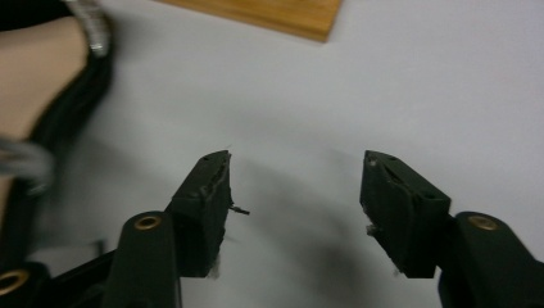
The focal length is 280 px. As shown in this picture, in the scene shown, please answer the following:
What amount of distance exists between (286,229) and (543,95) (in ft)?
0.514

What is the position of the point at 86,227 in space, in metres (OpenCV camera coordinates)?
(-0.083, 0.033, 0.124)

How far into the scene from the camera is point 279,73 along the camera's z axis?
0.160 m

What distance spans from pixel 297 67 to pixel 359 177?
0.074 meters

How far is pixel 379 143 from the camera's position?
0.140m

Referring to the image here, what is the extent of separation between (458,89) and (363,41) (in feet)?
0.196

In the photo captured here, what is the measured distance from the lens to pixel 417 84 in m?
0.155

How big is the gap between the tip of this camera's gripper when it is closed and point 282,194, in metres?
0.022

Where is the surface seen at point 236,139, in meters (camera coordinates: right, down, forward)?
(-0.018, -0.007, 0.142)

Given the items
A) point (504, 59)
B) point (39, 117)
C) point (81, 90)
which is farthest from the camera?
point (504, 59)

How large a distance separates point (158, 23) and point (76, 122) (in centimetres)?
8.2

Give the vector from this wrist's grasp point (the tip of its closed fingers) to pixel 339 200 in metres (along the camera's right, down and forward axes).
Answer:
(0.022, 0.015, 0.015)

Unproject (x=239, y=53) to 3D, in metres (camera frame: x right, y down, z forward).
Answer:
(-0.019, -0.061, 0.168)

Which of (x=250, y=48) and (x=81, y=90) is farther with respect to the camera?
(x=250, y=48)

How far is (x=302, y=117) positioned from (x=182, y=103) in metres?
0.066

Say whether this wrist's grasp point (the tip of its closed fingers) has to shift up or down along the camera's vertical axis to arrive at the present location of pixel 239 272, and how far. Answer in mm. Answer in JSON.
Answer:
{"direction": "down", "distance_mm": 43}

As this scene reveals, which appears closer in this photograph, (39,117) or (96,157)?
(39,117)

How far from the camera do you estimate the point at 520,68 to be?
15.8 cm

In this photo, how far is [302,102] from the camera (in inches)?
5.97

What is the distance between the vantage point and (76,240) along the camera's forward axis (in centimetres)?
12.2

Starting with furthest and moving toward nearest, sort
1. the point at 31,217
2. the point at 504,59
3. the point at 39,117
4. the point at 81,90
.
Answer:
the point at 504,59 → the point at 81,90 → the point at 39,117 → the point at 31,217

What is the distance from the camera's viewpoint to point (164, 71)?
6.43 inches

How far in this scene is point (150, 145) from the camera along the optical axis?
0.466ft

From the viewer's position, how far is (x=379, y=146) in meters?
0.139

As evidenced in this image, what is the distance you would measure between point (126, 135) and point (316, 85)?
105mm

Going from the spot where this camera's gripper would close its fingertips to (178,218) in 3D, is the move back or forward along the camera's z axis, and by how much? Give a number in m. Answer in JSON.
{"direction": "back", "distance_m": 0.042}
